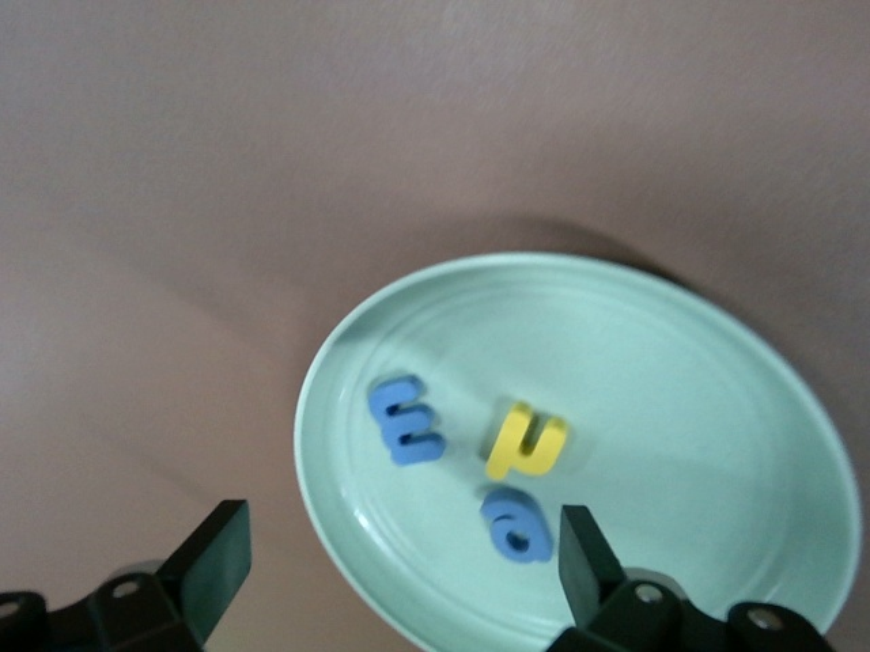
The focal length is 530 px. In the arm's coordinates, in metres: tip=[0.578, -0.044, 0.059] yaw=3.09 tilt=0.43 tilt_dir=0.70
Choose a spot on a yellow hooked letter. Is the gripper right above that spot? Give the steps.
Yellow hooked letter: at (510, 442)
Going straight down, the gripper lands at: (460, 430)
Error right in the image: about 0.022 m
Error up in the image: about 0.004 m
Image right, in the arm's axes = (cos(yaw), sin(yaw)) = (cos(3.09), sin(3.09)) = (-0.999, 0.052)
Image up, in the arm's axes = (-sin(yaw), cos(yaw)) = (-0.052, -0.999)
Move = error right * image right + error up * image up = 0.022 * (-0.999, 0.052) + 0.004 * (-0.052, -0.999) = (-0.022, -0.003) m
New position = tip + move = (0.578, -0.044) + (-0.022, -0.003) = (0.556, -0.047) m
Length of the move = sqrt((-0.022)^2 + (-0.003)^2) = 0.022 m
Lined up (within 0.02 m)? 0.022 >= 0.02, so no
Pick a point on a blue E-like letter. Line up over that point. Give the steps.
Blue E-like letter: at (405, 420)
Going straight down, the gripper lands at: (460, 430)
Error right in the image: about -0.022 m
Error up in the image: about 0.005 m
Image right, in the arm's axes = (cos(yaw), sin(yaw)) = (cos(3.09), sin(3.09)) = (-0.999, 0.052)
Image up, in the arm's axes = (-sin(yaw), cos(yaw)) = (-0.052, -0.999)
Move = error right * image right + error up * image up = -0.022 * (-0.999, 0.052) + 0.005 * (-0.052, -0.999) = (0.022, -0.006) m
New position = tip + move = (0.578, -0.044) + (0.022, -0.006) = (0.600, -0.050) m
Length of the move = sqrt(0.022^2 + (-0.006)^2) = 0.023 m
Lined up before the move (within 0.02 m)? 0.023 >= 0.02, so no
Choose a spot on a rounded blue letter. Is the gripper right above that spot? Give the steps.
Rounded blue letter: at (518, 523)
Going straight down, the gripper lands at: (460, 430)
Error right in the image: about 0.026 m
Error up in the image: about -0.036 m
Image right, in the arm's axes = (cos(yaw), sin(yaw)) = (cos(3.09), sin(3.09)) = (-0.999, 0.052)
Image up, in the arm's axes = (-sin(yaw), cos(yaw)) = (-0.052, -0.999)
Move = error right * image right + error up * image up = 0.026 * (-0.999, 0.052) + (-0.036) * (-0.052, -0.999) = (-0.024, 0.037) m
New position = tip + move = (0.578, -0.044) + (-0.024, 0.037) = (0.554, -0.007) m
Length of the move = sqrt((-0.024)^2 + 0.037^2) = 0.044 m
Lined up (within 0.02 m)? 0.044 >= 0.02, so no
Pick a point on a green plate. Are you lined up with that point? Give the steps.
Green plate: at (681, 352)
Going straight down, the gripper lands at: (460, 430)
Error right in the image: about 0.077 m
Error up in the image: about 0.046 m
Image right, in the arm's axes = (cos(yaw), sin(yaw)) = (cos(3.09), sin(3.09)) = (-0.999, 0.052)
Image up, in the arm's axes = (-sin(yaw), cos(yaw)) = (-0.052, -0.999)
Move = error right * image right + error up * image up = 0.077 * (-0.999, 0.052) + 0.046 * (-0.052, -0.999) = (-0.079, -0.042) m
New position = tip + move = (0.578, -0.044) + (-0.079, -0.042) = (0.499, -0.086) m
Length of the move = sqrt((-0.079)^2 + (-0.042)^2) = 0.089 m
Lined up (within 0.02 m)? 0.089 >= 0.02, so no
